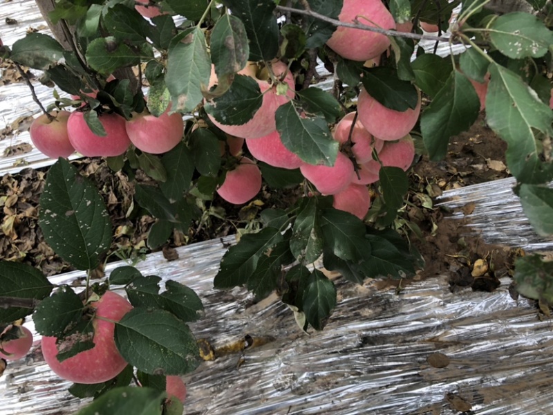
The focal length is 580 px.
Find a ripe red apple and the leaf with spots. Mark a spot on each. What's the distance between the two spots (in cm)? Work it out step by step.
Ripe red apple: pixel (101, 350), depth ~ 45.9 cm
Leaf with spots: pixel (75, 217), depth ~ 47.7 cm
Offset across the image ~ 10.8 cm
Depth offset = 47.7 - 45.9 = 1.8 cm
Straight-line distance = sqrt(offset across the image**2 + depth offset**2) = sqrt(10.8**2 + 1.8**2) = 10.9 cm
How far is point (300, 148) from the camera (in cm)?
38.8
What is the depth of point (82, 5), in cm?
47.6
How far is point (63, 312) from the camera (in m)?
0.445
